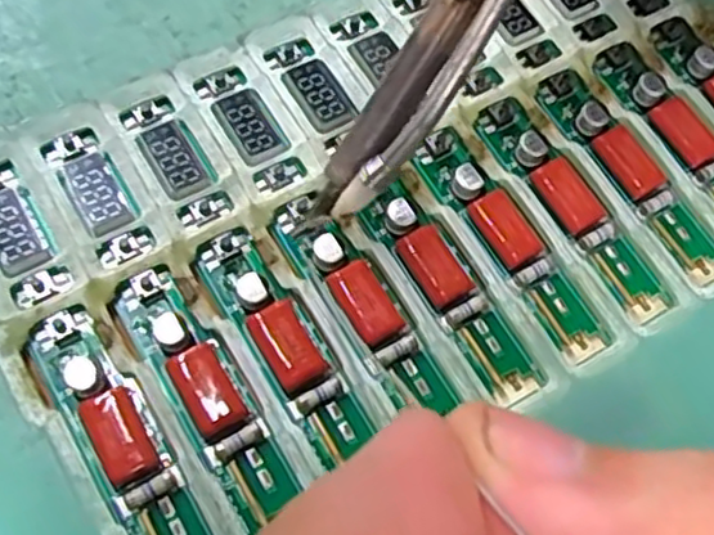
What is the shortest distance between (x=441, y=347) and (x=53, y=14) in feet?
0.357

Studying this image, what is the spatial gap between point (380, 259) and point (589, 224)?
0.148 ft

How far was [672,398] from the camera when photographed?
15.4cm

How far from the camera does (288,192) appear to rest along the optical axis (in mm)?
169

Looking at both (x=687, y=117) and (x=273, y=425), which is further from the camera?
(x=687, y=117)

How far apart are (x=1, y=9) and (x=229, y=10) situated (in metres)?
0.048

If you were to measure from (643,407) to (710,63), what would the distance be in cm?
8.6

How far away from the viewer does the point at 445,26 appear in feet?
0.502

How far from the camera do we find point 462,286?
162 millimetres

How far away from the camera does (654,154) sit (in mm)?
179

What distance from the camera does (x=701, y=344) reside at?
160 millimetres

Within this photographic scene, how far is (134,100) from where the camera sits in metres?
0.176

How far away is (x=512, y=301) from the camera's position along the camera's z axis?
0.163m

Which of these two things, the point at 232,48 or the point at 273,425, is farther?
the point at 232,48

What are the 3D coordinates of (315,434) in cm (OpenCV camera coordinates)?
(-0.7, 3.0, 15.2)

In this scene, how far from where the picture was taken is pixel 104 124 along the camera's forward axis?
17.1cm

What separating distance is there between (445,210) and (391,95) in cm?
2.7

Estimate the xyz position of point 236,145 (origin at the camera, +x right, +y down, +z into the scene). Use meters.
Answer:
(-0.025, -0.025, 0.171)

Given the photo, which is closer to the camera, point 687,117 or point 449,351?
point 449,351

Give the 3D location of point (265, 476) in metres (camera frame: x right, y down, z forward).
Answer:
(-0.016, 0.037, 0.148)
